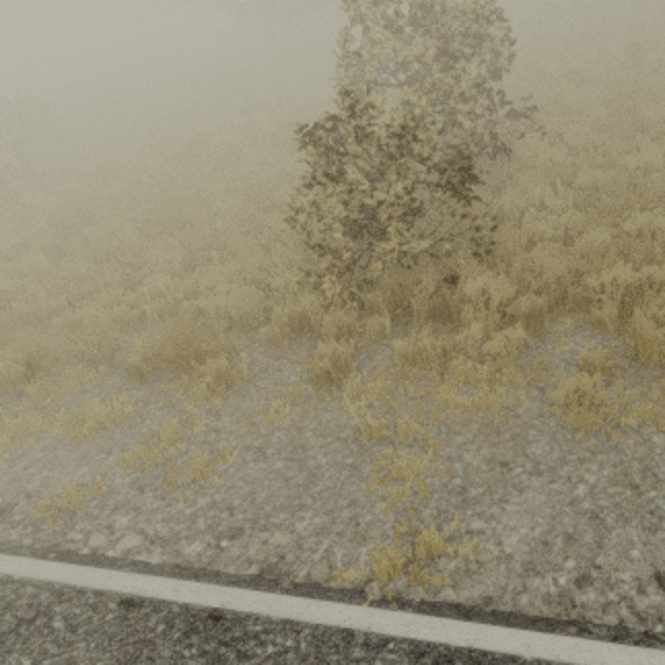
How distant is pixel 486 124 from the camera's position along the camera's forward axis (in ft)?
33.7

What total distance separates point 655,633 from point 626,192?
6.15 meters

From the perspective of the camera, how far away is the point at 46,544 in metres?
5.89

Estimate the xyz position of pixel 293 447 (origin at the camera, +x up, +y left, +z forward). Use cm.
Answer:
(-100, 30, 613)

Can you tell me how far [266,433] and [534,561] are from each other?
2874 millimetres

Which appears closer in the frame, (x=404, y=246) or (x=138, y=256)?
(x=404, y=246)

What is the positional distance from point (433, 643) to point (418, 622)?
6.8 inches

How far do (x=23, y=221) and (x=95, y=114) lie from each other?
13063mm

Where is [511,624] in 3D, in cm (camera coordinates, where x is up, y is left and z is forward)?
(-170, -107, 391)

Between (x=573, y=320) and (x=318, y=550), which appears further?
(x=573, y=320)

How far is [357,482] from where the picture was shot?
18.1ft

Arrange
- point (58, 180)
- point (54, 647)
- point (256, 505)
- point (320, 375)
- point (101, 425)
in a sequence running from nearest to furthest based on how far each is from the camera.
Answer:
point (54, 647), point (256, 505), point (320, 375), point (101, 425), point (58, 180)

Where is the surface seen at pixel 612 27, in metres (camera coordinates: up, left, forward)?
(10.55, -9.67, 20.71)

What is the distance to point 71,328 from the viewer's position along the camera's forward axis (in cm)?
982

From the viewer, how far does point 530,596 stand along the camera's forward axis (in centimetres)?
414

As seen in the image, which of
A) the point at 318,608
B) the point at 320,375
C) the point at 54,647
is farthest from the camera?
the point at 320,375

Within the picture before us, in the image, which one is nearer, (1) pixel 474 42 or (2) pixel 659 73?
(1) pixel 474 42

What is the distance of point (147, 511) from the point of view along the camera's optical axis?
5946 mm

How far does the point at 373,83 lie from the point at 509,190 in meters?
2.68

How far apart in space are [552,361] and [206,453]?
10.7 feet

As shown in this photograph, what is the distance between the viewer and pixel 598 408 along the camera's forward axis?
213 inches

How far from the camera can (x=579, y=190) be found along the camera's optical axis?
9.29 metres

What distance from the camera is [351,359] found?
260 inches
